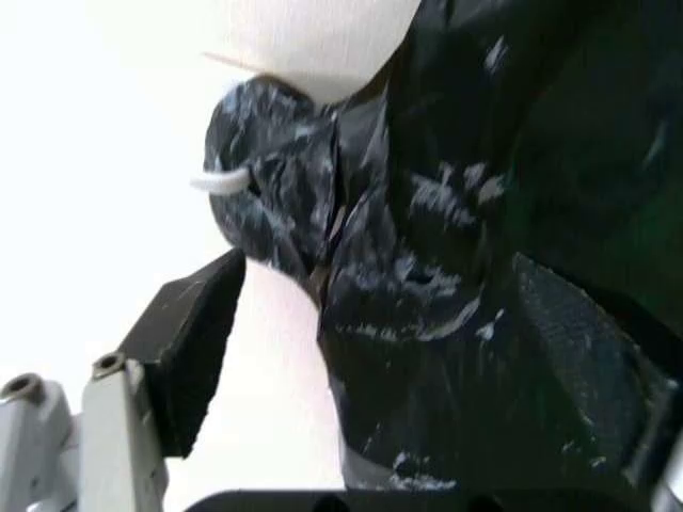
A string stretched from the garbage bag at (427, 257) to point (78, 318) would measure 11.5 inches.
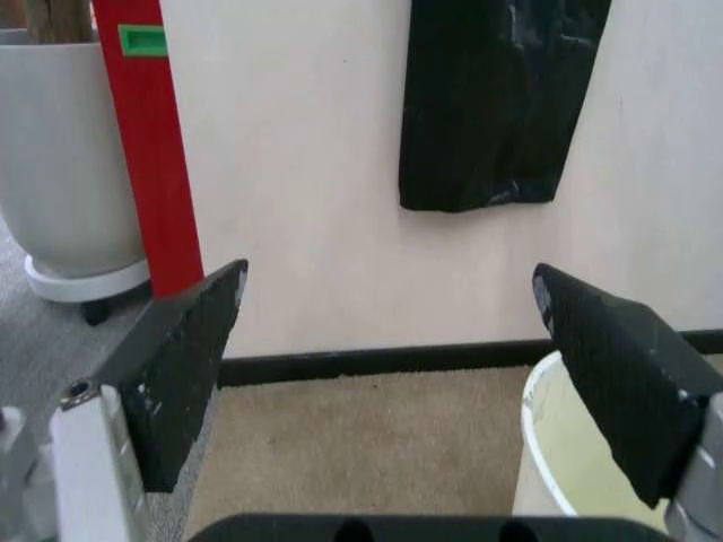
A string stretched from the bag at (497, 101) to point (23, 339) would measure 45.2 inches.
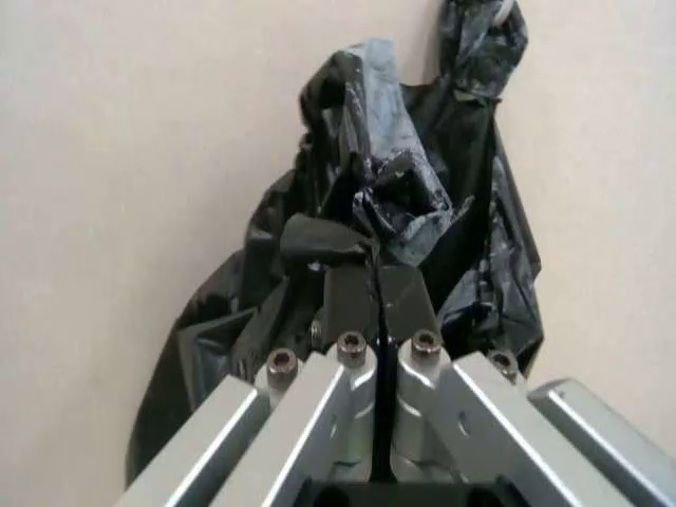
A string stretched from point (57, 461) to the garbage bag at (423, 211) would measure 17.0 inches.
